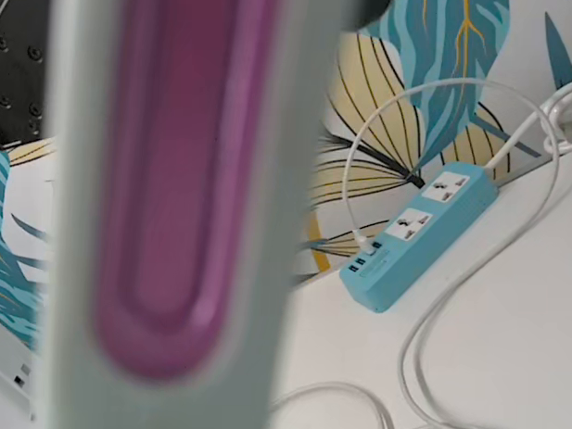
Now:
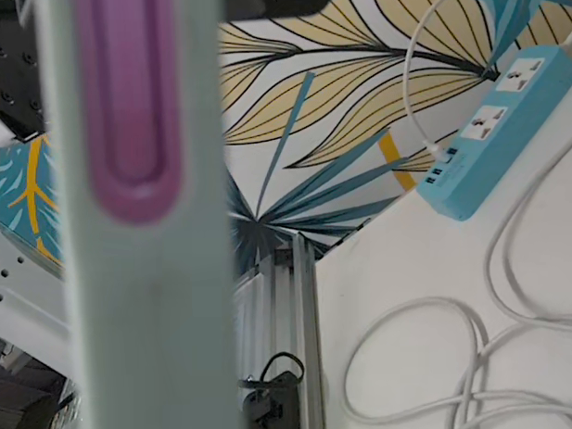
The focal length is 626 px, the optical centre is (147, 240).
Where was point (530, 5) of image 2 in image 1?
[459, 124]
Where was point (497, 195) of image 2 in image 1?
[412, 295]
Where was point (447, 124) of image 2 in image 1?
[369, 216]
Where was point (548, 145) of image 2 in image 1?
[463, 258]
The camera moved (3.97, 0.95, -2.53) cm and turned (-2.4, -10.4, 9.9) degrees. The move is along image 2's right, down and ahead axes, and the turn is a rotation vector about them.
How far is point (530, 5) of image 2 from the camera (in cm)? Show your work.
In image 1: (459, 124)
Lens distortion: small, but non-square pixels can throw off triangulation
Estimated depth ≈ 60.1 cm
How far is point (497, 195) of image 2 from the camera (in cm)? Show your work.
In image 1: (412, 295)
Lens distortion: small
With the camera's turn undone = (412, 295) rotated by (2.4, 10.4, -9.9) degrees = (562, 211)
Shift in x = 562 - 497 = 65 px
Pixels from centre = 562 - 147 = 415 px
Depth = (focal length * move right - pixels from centre * move ahead) / shift = (626 * 3.97 - 415 * (-2.53)) / 65 = (2485.22 - (-1049.95)) / 65 = 3535.17 / 65 = 54.4 cm
